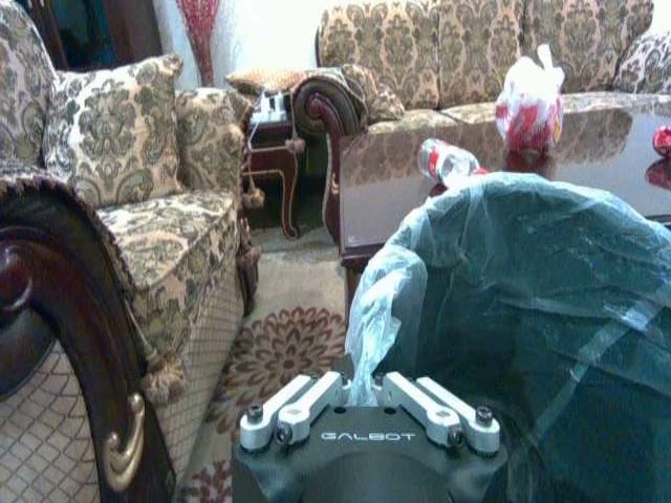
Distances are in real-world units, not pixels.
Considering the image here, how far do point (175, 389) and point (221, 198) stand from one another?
491 millimetres

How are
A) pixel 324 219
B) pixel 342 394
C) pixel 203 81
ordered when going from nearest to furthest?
pixel 342 394
pixel 324 219
pixel 203 81

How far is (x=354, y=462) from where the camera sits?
0.354ft

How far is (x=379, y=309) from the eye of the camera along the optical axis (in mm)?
176

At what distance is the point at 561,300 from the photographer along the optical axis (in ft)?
0.755

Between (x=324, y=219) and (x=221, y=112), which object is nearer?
(x=221, y=112)

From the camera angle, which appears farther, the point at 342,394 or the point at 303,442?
the point at 342,394

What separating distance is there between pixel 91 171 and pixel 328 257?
1003 mm

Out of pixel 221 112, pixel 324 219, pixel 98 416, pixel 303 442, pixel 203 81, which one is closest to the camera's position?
pixel 303 442

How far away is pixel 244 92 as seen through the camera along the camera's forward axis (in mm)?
2026

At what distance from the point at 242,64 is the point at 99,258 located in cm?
211.5

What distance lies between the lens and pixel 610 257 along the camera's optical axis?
213 millimetres

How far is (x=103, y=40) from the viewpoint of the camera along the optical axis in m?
2.019

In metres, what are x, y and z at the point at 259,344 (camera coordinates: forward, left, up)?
(1.246, 0.295, -0.251)

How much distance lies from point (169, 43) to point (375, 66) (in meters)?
1.449

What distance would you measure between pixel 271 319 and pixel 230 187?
42.5cm

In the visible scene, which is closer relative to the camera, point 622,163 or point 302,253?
point 622,163

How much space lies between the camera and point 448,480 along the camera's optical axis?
0.335 feet

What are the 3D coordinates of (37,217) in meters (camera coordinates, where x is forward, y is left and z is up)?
(0.450, 0.403, 0.035)

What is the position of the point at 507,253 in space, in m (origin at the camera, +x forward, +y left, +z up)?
(0.232, -0.115, 0.000)

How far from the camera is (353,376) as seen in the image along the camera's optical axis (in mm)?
168

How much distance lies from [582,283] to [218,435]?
0.969 meters

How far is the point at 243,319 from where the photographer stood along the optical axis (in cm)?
136.0
